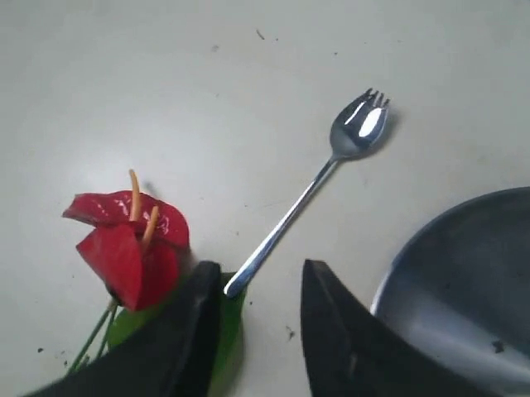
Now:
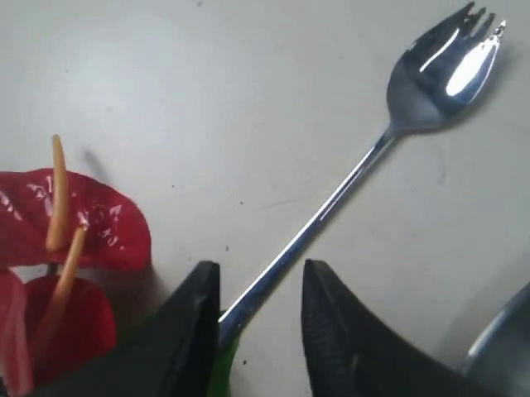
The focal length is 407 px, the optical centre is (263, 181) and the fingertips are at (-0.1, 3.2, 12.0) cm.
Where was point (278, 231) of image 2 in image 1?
[269, 220]
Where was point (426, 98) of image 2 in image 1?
[349, 138]
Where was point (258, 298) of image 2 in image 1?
[258, 261]
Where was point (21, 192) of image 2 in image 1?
[109, 202]
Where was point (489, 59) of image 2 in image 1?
[383, 117]
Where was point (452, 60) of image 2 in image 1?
[362, 117]
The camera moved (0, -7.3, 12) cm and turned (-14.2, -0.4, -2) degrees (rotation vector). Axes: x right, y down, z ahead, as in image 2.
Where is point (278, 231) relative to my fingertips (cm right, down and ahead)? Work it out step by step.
Same point in image 1: (269, 220)
Lens distortion: small
With the camera's turn undone = (269, 220) rotated by (14.2, 0.4, 2) degrees = (272, 119)
Disparity in y = 119 - 231 = -112 px
Pixels from centre = 119 - 181 = -62 px
Depth = (focal length * move down - pixels from centre * move ahead) / disparity = (407 * (-7.3) - (-62) * 12) / (-112) = (-2971.1 - (-744)) / (-112) = -2227.1 / (-112) = 19.9 cm
Right of the camera = (x - centre x) * depth / focal length = (278 - 263) * 19.9 / 407 = 0.7 cm
Down from the camera = (y - centre y) * depth / focal length = (231 - 181) * 19.9 / 407 = 2.4 cm
Offset = (right, down, depth) - fingertips = (0.7, 2.4, 19.9) - (-0.1, 3.2, 12.0) = (0.8, -0.8, 7.9) cm
Between the fingers? no
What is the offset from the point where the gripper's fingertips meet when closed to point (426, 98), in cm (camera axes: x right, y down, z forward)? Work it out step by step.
Same point in image 1: (349, 138)
Lens distortion: small
With the camera's turn undone = (349, 138) rotated by (14.2, 0.4, 2) degrees = (361, 34)
Disparity in x = 361 - 426 = -65 px
Pixels from centre = 361 - 263 = 98 px
Depth = (focal length * move right - pixels from centre * move ahead) / disparity = (407 * 0 - 98 * 12) / (-65) = (0 - 1176) / (-65) = -1176 / (-65) = 18.1 cm
Right of the camera = (x - centre x) * depth / focal length = (426 - 263) * 18.1 / 407 = 7.2 cm
Down from the camera = (y - centre y) * depth / focal length = (98 - 181) * 18.1 / 407 = -3.7 cm
Offset = (right, down, depth) - fingertips = (7.2, -3.7, 18.1) - (-0.1, 3.2, 12.0) = (7.3, -6.9, 6.1) cm
Between the fingers? no
